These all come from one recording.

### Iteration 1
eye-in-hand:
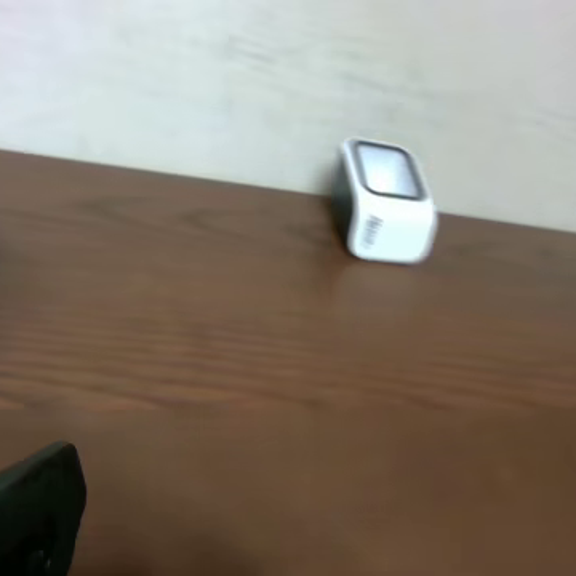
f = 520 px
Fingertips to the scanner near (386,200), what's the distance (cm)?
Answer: 42 centimeters

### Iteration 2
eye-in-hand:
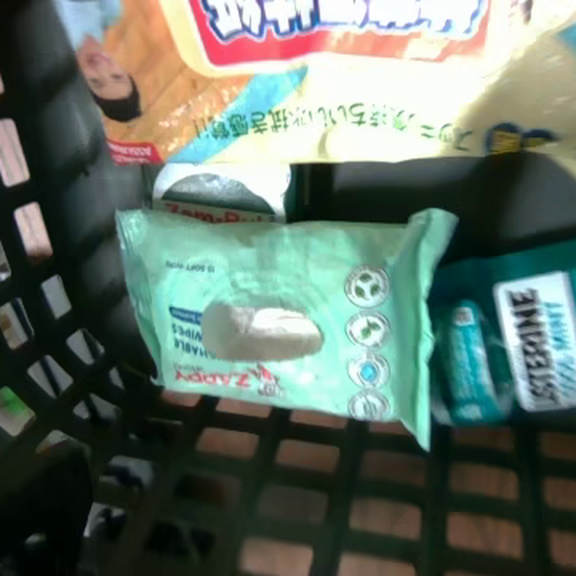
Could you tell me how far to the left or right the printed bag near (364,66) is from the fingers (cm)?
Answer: 1 centimeter right
